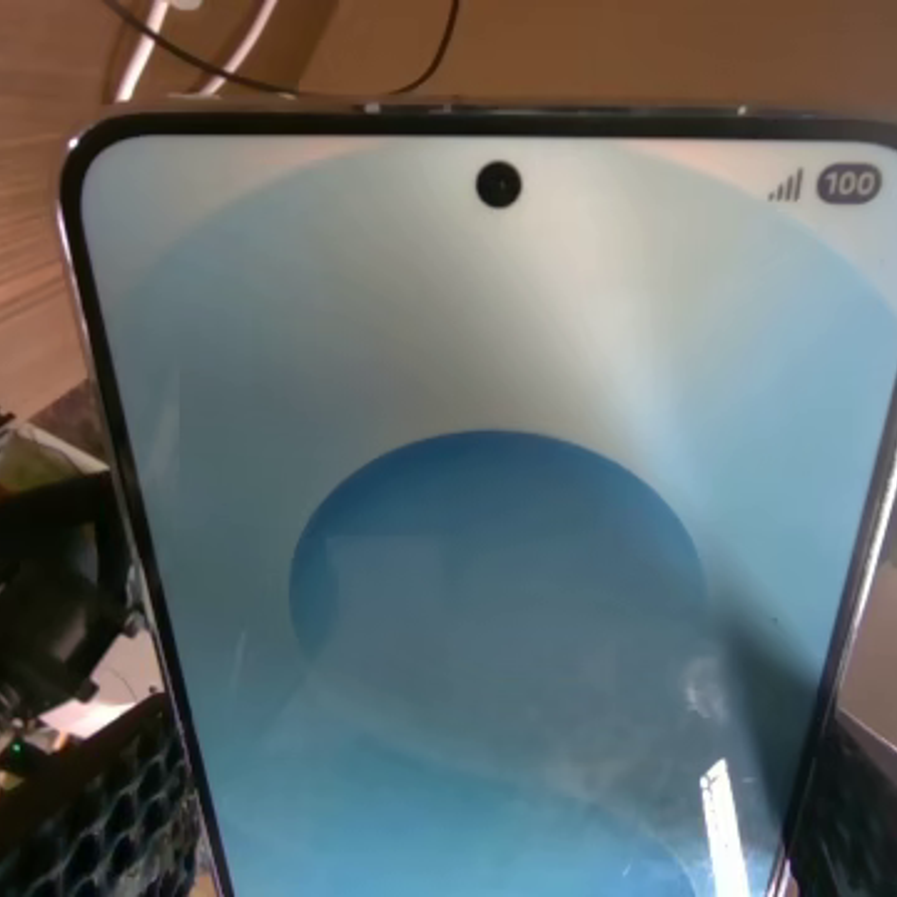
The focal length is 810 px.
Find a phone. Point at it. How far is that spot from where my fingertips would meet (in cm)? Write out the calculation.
Where the fingertips would meet: at (491, 736), depth ≈ 9.5 cm
Phone: at (512, 345), depth ≈ 6.8 cm
Forward = object depth − fingertip depth = 6.8 − 9.5 = -2.7 cm
Right of the fingertips ≈ 0.2 cm
Down from the fingertips ≈ -4.3 cm
Distance = √(forward² + right² + down²) = √((-2.7)² + 0.2² + (-4.3)²) = 5.1 cm
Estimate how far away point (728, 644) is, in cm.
8.1
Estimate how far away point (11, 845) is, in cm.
6.0
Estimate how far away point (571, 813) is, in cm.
9.2
